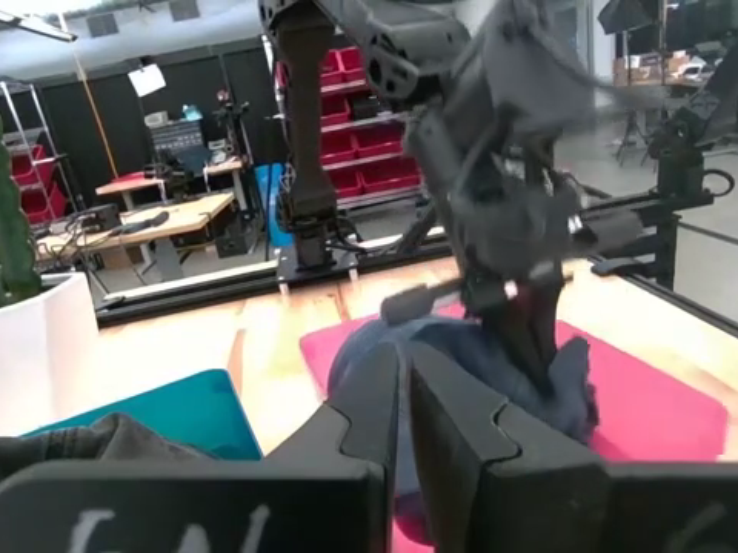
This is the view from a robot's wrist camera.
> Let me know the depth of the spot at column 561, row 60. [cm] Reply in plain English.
The distance from the camera to the spot at column 561, row 60 is 27.1 centimeters.
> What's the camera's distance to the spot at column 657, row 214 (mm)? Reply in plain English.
In camera coordinates, the spot at column 657, row 214 has a depth of 801 millimeters.
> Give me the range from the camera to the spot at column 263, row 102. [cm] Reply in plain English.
The spot at column 263, row 102 has a depth from the camera of 438.1 centimeters.
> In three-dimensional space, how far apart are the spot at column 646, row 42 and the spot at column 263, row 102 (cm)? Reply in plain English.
The distance of the spot at column 646, row 42 from the spot at column 263, row 102 is about 342.4 centimeters.
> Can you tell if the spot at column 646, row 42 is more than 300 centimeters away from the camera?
yes
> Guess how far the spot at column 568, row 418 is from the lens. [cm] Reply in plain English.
The spot at column 568, row 418 lies at roughly 31.5 centimeters from the camera.
